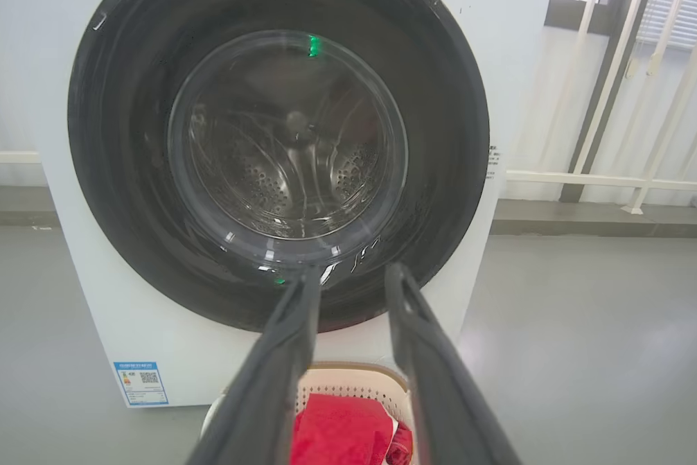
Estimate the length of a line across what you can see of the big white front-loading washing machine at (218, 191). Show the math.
Real size: about 57.5 cm
Opposite edges: (51, 191), (498, 191)
Size in pixels = 498 - 51 = 447 px
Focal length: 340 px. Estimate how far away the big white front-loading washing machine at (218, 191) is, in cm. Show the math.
Distance from the camera = focal length * real size / size in pixels = 340 * 57.5 / 447 = 43.7 cm
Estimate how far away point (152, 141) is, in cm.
38.7
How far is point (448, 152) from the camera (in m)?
0.410
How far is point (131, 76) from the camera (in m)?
0.339
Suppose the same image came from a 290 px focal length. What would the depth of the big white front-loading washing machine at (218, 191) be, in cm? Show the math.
Distance from the camera = focal length * real size / size in pixels = 290 * 57.5 / 447 = 37.3 cm
